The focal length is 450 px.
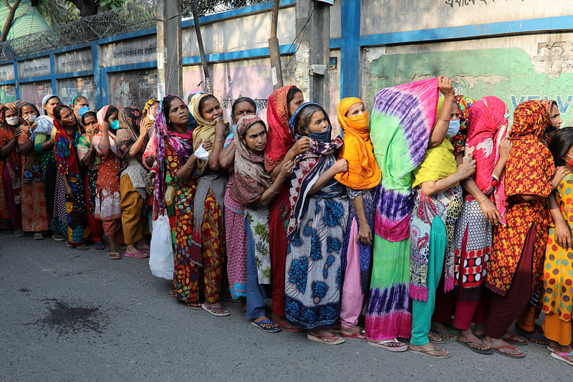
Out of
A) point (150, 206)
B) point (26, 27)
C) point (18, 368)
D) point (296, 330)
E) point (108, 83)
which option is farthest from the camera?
point (26, 27)

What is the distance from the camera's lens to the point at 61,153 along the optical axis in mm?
5594

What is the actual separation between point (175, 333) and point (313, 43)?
375 cm

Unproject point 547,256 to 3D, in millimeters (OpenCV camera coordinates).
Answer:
(1804, 455, 3125)

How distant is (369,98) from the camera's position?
7523 mm

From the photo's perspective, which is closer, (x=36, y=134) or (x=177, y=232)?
(x=177, y=232)

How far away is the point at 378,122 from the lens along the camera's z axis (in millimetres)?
3273

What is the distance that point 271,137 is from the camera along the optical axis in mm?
3551

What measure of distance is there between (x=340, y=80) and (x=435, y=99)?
4.83 metres

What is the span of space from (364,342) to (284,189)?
4.23 ft

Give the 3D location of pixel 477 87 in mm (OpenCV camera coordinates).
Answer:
(2625, -1428, 6219)

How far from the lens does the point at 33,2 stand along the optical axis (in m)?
18.0

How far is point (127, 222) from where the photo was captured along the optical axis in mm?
5375

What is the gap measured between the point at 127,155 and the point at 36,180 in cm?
192

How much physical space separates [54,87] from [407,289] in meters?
16.2

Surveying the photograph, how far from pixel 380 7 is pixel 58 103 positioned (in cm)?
498

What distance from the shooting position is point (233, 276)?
149 inches

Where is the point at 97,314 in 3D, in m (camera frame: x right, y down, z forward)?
(-1.61, 1.04, 3.83)

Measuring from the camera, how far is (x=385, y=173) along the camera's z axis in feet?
10.6

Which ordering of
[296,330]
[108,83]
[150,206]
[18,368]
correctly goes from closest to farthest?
1. [18,368]
2. [296,330]
3. [150,206]
4. [108,83]

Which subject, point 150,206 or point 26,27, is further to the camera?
point 26,27

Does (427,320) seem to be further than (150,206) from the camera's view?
No

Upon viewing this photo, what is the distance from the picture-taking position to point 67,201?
5.71 meters
